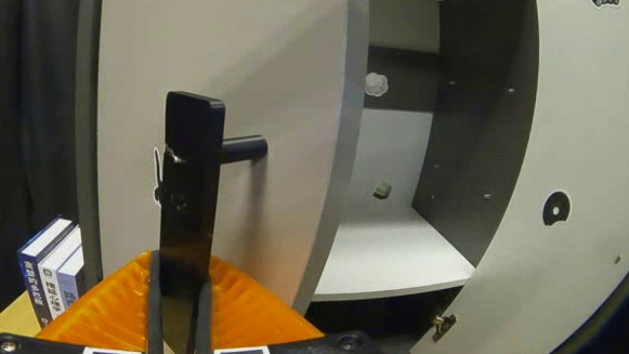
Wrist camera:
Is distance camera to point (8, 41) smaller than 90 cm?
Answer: Yes
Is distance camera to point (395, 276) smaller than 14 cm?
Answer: No
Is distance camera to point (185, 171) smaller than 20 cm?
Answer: Yes
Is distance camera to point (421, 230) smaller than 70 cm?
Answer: Yes
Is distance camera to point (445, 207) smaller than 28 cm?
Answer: No
